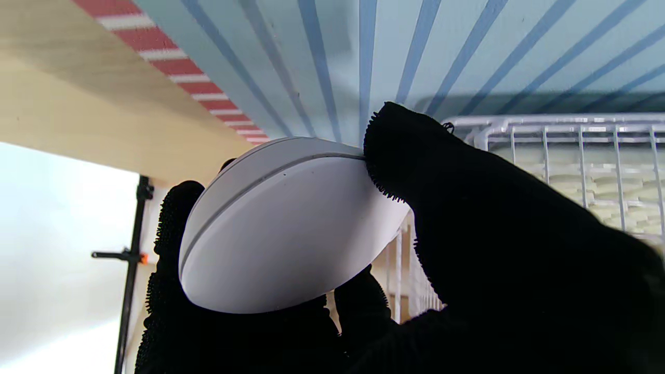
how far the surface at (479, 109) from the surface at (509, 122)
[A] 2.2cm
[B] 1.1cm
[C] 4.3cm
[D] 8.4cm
[A] 2.2cm
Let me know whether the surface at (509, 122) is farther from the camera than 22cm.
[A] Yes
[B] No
[B] No
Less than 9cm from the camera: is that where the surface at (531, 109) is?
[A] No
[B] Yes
[A] No
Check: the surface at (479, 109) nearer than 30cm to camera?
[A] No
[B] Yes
[B] Yes
